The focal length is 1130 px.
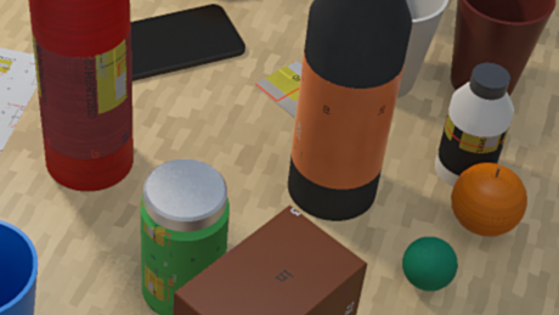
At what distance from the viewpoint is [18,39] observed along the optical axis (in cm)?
106.5

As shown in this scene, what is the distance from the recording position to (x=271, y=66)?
1066 mm

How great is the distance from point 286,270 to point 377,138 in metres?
0.220

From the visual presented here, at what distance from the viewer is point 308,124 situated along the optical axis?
0.879 metres

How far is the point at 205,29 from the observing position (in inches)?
42.61

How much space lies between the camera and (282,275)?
27.08 inches

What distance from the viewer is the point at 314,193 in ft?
3.027

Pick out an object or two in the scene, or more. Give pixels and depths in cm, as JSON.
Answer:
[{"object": "ball", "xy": [429, 264], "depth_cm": 86.8}, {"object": "jar", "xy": [180, 228], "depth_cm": 77.6}]

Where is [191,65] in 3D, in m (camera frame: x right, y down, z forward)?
(-0.082, -0.086, 1.051)

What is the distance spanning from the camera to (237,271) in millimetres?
687

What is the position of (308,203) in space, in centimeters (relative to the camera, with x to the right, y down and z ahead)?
(2.3, 3.8, 93.5)

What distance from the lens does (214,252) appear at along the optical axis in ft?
2.646
